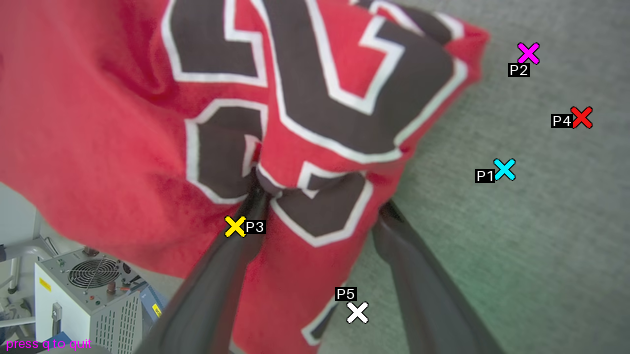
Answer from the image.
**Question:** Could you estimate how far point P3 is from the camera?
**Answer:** 0.080m

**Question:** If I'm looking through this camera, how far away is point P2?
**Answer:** 0.069m

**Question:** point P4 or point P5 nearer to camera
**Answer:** point P4

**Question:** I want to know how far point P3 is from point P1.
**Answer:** 0.089m

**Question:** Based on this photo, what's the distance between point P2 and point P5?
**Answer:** 0.112m

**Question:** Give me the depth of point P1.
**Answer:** 0.075m

